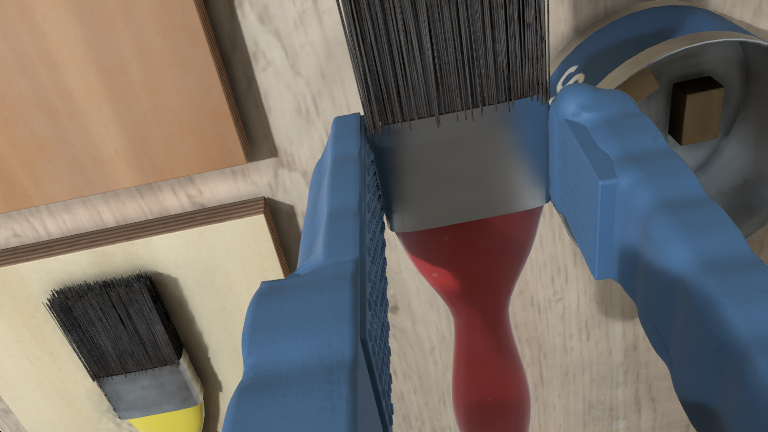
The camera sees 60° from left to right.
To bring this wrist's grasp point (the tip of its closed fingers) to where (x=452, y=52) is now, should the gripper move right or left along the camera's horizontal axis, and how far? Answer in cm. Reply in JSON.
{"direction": "right", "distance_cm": 2.0}

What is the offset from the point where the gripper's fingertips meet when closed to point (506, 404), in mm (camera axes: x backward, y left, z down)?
(-50, -49, 88)

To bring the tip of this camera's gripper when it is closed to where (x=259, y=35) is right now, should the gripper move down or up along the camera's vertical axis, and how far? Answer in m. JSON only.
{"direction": "up", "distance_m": 0.066}

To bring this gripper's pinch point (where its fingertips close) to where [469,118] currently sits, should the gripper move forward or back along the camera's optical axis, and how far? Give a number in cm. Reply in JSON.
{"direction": "back", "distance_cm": 2.3}

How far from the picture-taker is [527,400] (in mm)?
256

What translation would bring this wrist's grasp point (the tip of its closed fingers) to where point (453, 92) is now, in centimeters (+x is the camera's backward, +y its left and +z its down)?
(2.8, -2.1, -1.6)

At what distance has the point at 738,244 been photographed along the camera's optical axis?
12.6 cm

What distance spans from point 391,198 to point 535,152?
1.71 inches

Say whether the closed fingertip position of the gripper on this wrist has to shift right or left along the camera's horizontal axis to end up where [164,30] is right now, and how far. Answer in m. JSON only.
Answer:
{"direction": "left", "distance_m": 0.091}

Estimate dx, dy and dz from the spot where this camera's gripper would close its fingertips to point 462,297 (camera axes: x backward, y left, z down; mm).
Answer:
(-18, -28, 44)

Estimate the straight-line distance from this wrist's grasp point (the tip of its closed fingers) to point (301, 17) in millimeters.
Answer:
128

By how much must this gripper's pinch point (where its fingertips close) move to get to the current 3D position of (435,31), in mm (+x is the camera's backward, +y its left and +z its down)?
(35, -15, -30)

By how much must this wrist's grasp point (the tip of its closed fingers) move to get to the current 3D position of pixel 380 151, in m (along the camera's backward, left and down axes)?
(0.018, -0.001, -0.002)

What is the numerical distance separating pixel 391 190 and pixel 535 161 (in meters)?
0.042

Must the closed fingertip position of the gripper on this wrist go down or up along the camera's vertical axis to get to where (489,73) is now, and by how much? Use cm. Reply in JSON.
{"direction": "up", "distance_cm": 2.1}

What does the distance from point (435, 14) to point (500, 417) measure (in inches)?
6.34

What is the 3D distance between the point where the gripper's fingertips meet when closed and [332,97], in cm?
13.1

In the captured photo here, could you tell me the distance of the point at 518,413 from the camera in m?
0.257

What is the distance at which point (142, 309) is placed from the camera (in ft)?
1.127

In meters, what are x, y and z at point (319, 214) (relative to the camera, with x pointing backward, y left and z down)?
(-0.162, 0.016, 0.000)
